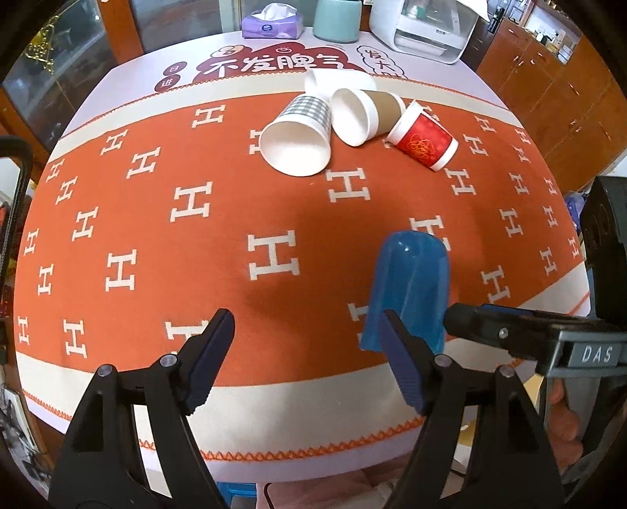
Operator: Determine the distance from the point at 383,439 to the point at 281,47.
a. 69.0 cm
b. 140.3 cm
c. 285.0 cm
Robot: a
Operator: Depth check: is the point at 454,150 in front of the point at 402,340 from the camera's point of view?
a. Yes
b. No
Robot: b
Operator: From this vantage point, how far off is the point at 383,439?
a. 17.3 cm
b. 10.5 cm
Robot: a
